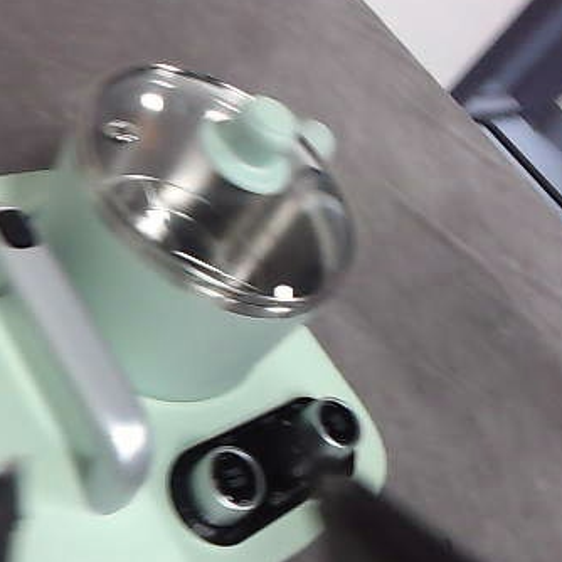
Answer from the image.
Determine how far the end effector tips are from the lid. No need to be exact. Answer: 10 inches
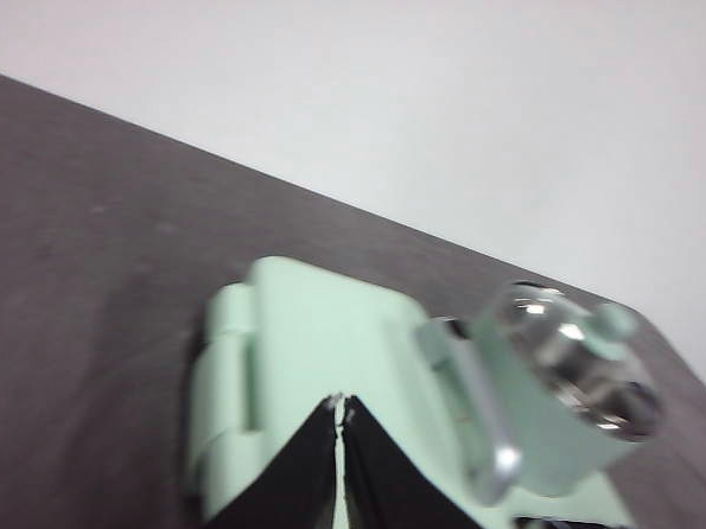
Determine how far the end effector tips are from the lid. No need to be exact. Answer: 14 inches
